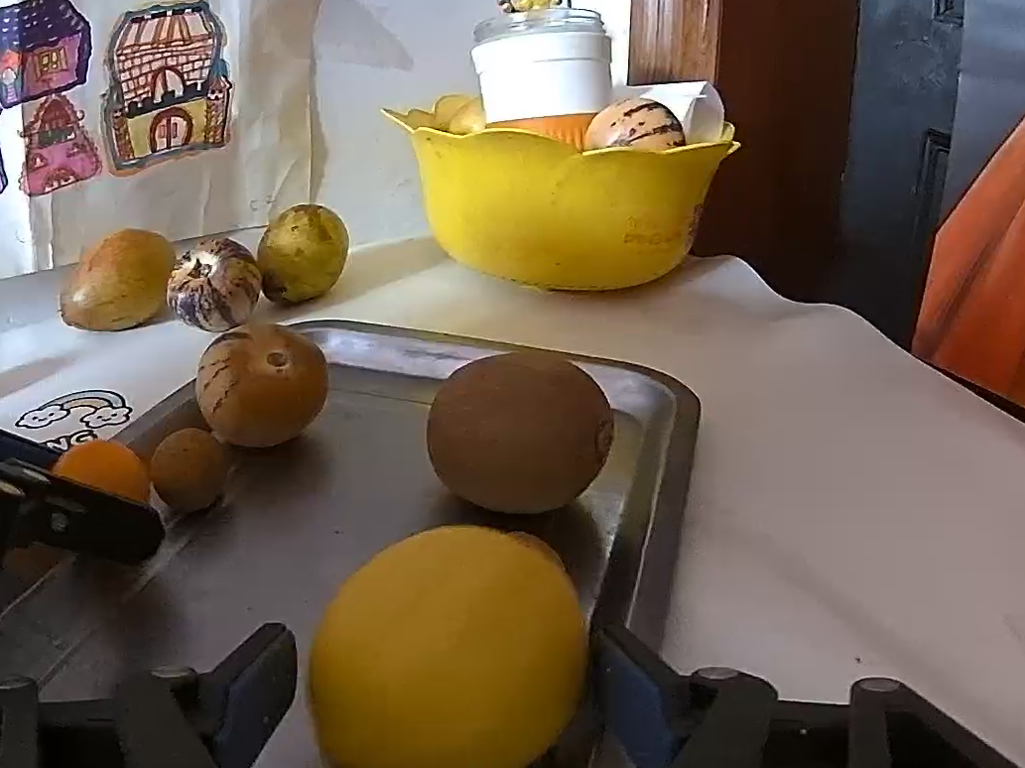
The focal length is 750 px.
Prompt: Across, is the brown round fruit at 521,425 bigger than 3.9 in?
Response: Nope.

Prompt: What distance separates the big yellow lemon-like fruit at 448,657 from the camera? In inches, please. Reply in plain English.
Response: Seen from the camera, the big yellow lemon-like fruit at 448,657 lies at a depth of 4.6 in.

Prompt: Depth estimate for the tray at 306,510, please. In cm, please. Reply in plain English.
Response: The distance between the lens and the tray at 306,510 is 25.3 cm.

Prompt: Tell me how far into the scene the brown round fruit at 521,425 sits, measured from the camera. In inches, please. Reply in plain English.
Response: The camera is separated from the brown round fruit at 521,425 by 8.9 in.

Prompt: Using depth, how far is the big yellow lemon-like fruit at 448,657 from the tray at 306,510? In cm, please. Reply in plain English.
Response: The big yellow lemon-like fruit at 448,657 and the tray at 306,510 sit about 14.6 cm from each other.

